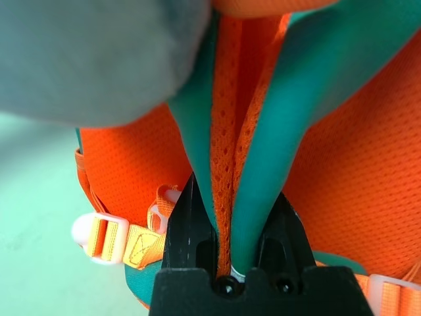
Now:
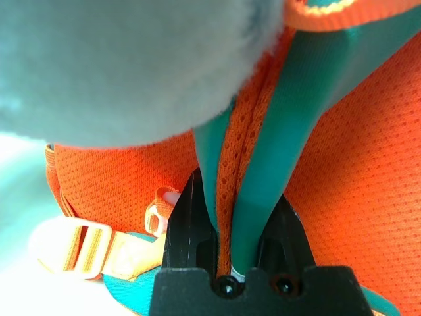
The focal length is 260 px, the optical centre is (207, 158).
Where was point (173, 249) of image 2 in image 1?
on the gripper
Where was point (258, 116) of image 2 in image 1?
moved
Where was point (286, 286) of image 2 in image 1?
on the gripper
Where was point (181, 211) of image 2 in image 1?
on the gripper
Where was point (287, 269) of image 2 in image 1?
on the gripper
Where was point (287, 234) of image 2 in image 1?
on the gripper
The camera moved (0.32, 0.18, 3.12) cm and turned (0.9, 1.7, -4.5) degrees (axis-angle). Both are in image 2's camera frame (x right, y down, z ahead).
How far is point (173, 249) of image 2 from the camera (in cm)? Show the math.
Same point in image 1: it moves with the camera, so can't triangulate
Depth ≈ 7.7 cm
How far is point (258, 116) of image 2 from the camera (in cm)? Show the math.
Same point in image 1: it moved, so can't triangulate
Depth ≈ 6.7 cm
